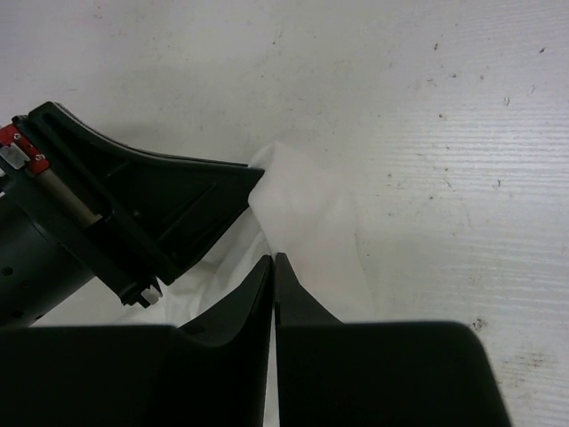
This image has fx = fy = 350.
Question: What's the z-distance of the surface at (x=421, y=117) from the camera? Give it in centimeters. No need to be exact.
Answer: 20 cm

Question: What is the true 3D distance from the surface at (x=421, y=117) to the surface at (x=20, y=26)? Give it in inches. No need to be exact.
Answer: 15 in

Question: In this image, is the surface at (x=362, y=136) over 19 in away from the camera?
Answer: no

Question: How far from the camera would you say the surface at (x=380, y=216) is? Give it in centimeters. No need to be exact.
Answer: 21 cm

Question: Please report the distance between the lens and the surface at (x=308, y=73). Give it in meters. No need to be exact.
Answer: 0.23 m

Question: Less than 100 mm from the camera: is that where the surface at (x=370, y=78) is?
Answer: no

